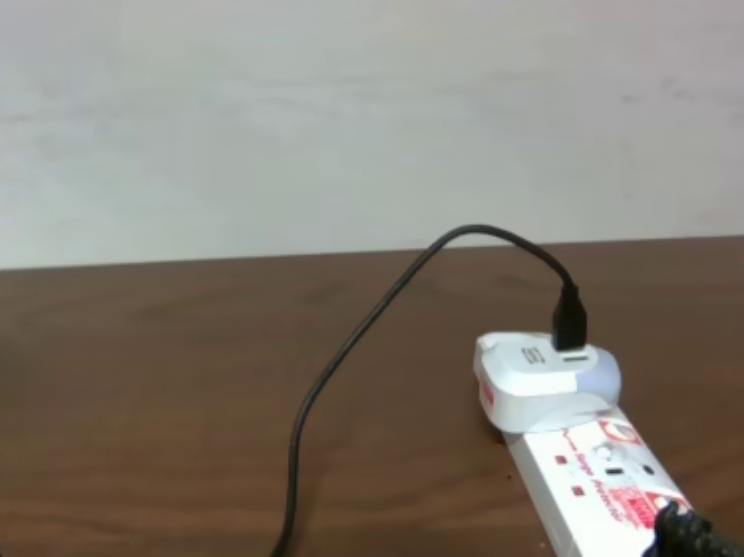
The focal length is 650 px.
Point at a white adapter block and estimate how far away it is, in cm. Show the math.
Position in the image: (601, 486)
Endpoints: (551, 544), (674, 488)
Span in pixels = sqrt((674 - 551)^2 + (544 - 488)^2) = 135 px
True span ≈ 6.3 cm
Depth = focal length * true span / span in pixels = 650 * 6.3 / 135 = 30.3 cm
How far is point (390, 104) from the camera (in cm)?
54.7
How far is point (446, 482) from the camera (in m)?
0.34
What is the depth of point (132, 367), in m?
0.46
